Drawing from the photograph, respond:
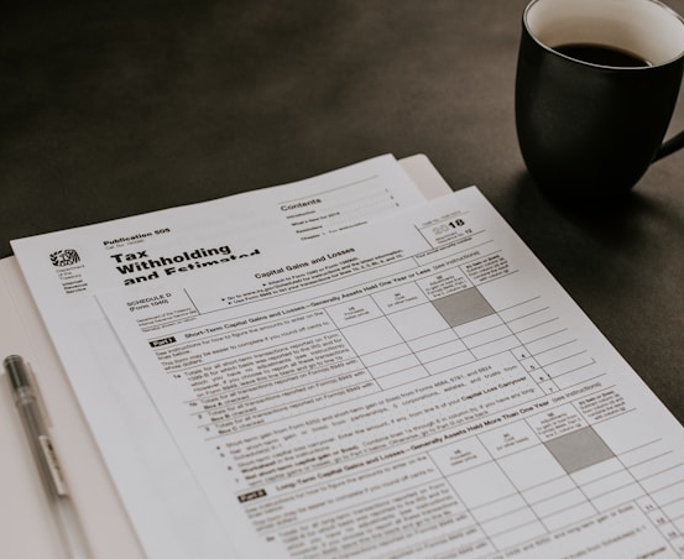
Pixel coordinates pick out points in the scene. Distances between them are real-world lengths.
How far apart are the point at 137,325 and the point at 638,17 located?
42cm

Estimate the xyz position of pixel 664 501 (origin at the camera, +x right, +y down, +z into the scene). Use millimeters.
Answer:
(178, 122, 570)

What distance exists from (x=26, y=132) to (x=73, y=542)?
1.35 ft

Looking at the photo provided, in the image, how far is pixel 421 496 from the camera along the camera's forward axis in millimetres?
566

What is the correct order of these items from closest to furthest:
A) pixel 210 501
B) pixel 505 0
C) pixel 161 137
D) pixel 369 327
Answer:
pixel 210 501
pixel 369 327
pixel 161 137
pixel 505 0

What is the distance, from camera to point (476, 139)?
85 centimetres

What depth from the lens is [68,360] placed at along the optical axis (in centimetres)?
63

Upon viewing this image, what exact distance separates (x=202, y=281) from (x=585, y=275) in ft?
0.89

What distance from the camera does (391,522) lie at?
1.81ft

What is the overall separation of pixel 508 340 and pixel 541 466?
0.10 metres

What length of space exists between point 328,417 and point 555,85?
0.28 metres

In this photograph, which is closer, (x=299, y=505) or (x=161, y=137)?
(x=299, y=505)

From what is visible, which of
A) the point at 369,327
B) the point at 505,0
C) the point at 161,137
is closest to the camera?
the point at 369,327

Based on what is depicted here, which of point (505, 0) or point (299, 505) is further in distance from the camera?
point (505, 0)

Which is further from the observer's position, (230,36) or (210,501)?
(230,36)

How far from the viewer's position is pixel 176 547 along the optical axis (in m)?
0.54

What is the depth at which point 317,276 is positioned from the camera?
2.31 ft

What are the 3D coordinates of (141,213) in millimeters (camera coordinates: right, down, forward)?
(-149, -49, 771)

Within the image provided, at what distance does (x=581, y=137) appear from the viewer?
28.6 inches

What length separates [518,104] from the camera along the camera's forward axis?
76cm

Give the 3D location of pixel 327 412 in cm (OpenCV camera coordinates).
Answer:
(-1, 8, 61)

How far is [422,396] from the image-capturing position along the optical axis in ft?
2.04

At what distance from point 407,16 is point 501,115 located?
0.17 m
